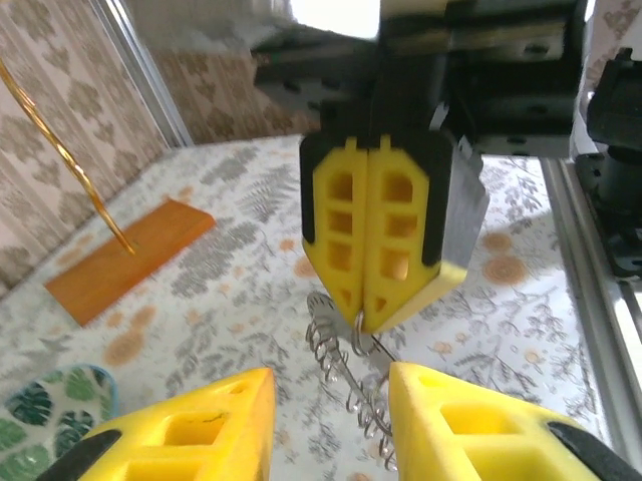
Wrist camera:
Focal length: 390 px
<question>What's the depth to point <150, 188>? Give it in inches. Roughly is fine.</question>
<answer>Point <150, 188> sits about 28 inches away.</answer>
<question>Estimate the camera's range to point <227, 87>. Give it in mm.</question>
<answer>It's about 776 millimeters away.</answer>
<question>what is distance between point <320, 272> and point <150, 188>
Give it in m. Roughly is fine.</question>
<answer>About 0.67 meters apart.</answer>
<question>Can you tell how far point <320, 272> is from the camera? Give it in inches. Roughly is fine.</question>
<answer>5 inches, roughly.</answer>
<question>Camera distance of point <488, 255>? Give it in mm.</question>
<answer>Roughly 394 millimeters from the viewpoint.</answer>
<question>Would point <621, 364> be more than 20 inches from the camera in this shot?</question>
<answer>no</answer>
